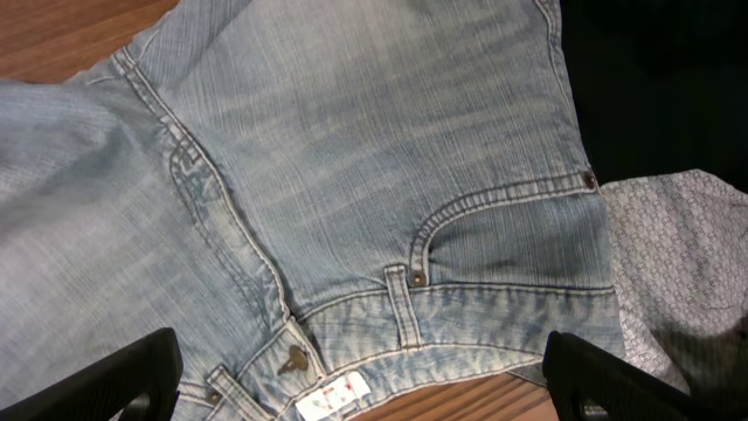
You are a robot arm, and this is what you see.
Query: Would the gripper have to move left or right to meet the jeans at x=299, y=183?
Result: Left, that's it.
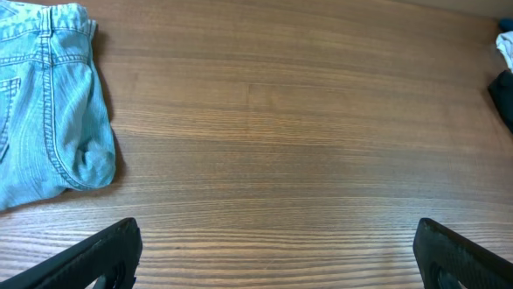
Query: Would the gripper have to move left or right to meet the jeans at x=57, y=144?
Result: Left, that's it.
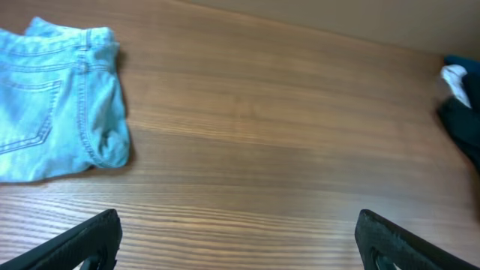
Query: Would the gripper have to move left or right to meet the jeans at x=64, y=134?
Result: Left, that's it.
